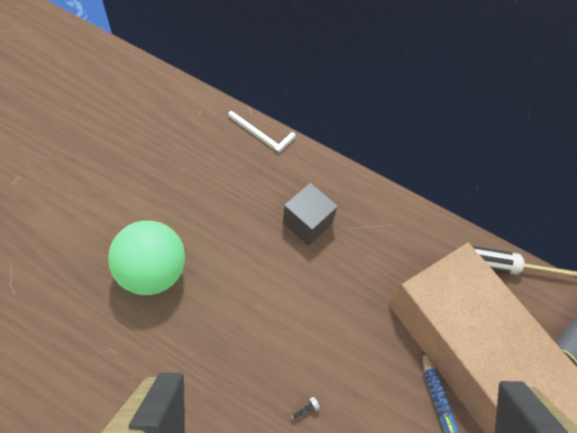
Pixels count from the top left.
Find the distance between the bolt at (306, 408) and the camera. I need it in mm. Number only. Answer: 357
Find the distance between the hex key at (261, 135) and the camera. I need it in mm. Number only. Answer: 466
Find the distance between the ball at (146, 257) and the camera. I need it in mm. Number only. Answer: 355
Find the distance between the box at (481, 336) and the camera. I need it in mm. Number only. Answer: 353
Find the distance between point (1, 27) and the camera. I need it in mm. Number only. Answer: 515
